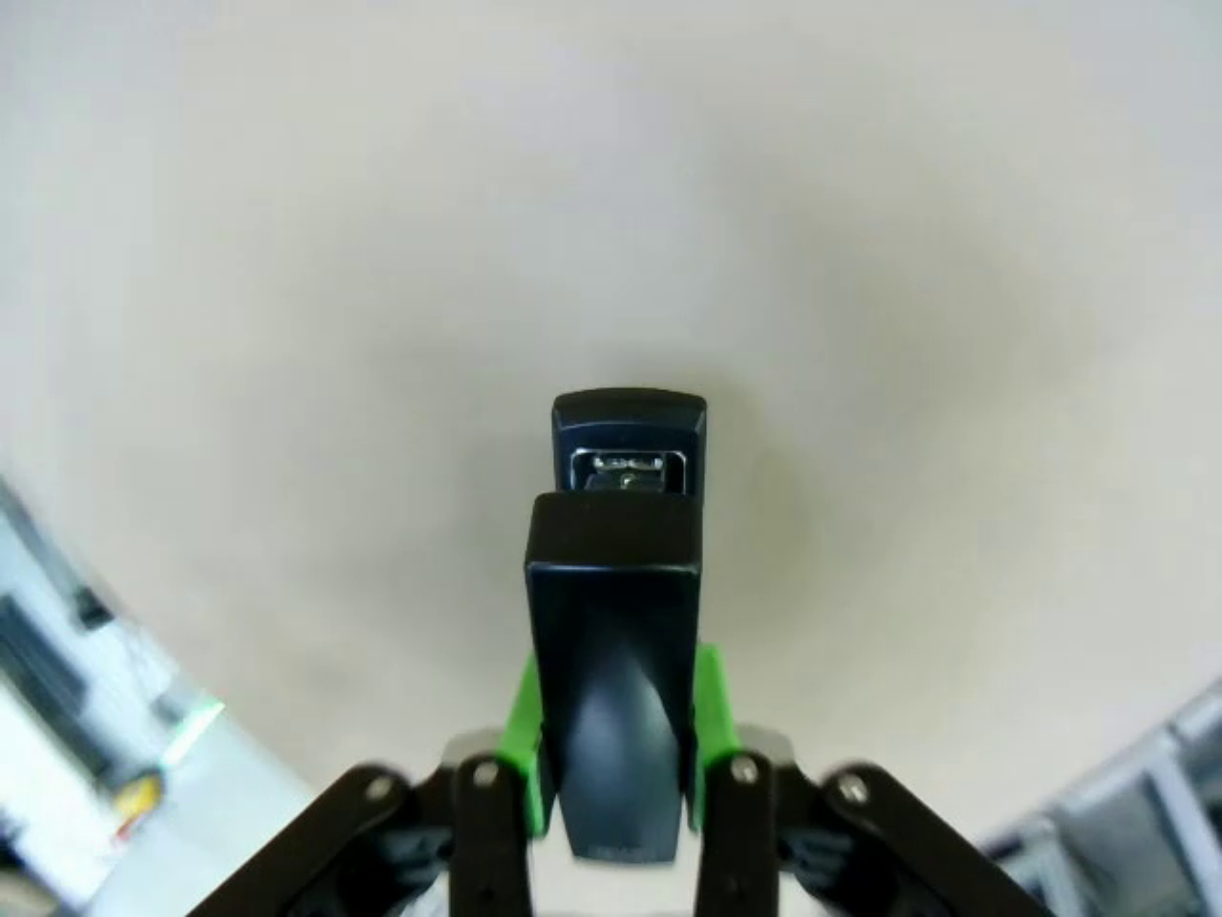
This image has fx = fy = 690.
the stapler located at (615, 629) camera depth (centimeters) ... 11
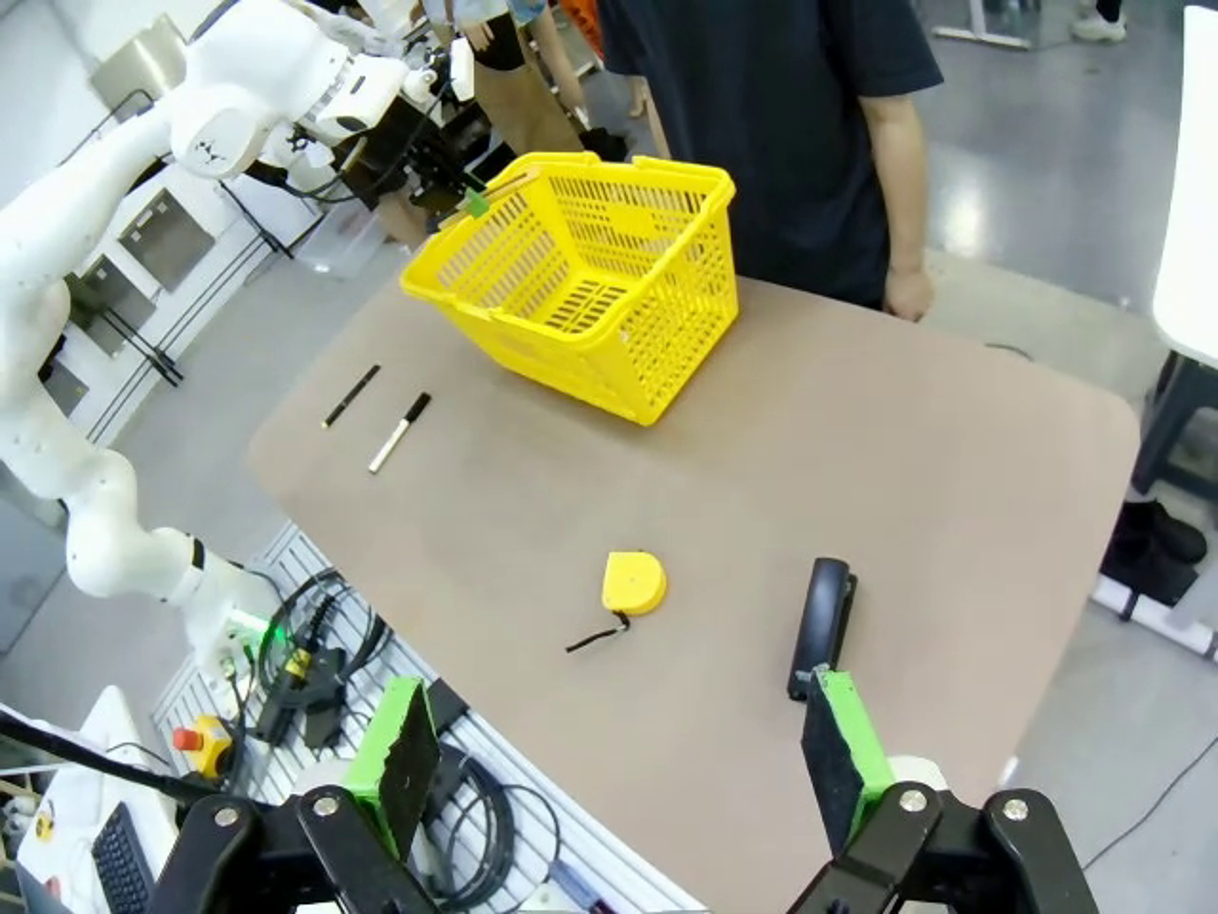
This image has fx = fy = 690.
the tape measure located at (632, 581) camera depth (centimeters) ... 64
